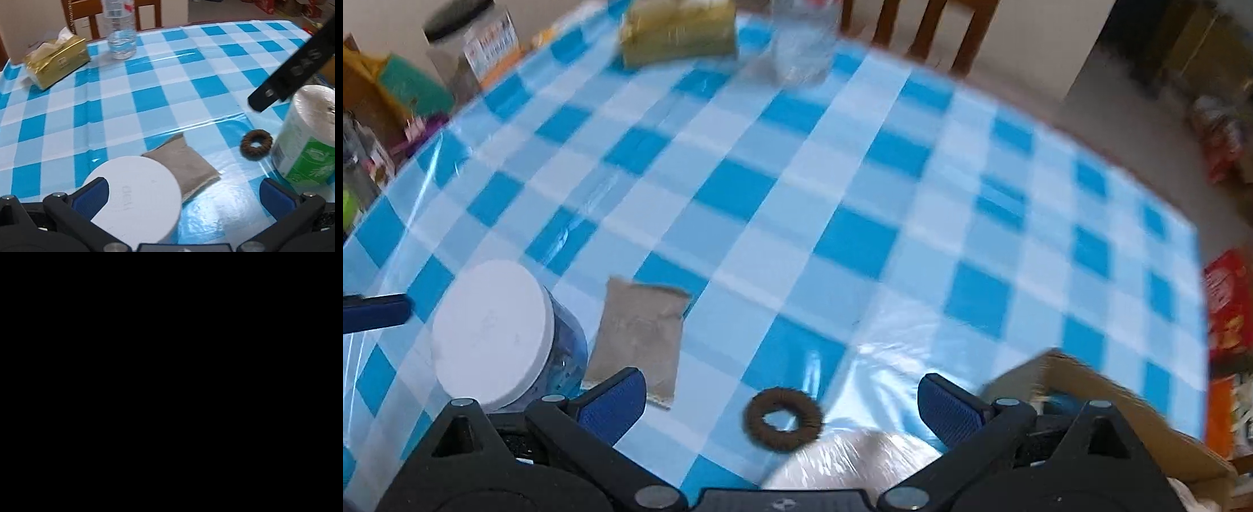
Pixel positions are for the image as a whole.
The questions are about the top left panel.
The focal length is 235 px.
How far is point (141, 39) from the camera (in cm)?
55.7
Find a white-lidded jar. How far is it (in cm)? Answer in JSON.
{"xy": [137, 196], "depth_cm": 20.3}
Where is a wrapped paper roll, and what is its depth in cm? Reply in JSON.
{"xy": [320, 136], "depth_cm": 21.6}
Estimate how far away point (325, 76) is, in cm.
39.9
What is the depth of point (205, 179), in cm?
28.5
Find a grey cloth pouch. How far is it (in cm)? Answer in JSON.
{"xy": [184, 164], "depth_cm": 29.1}
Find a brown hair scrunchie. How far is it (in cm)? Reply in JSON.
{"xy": [256, 145], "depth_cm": 32.9}
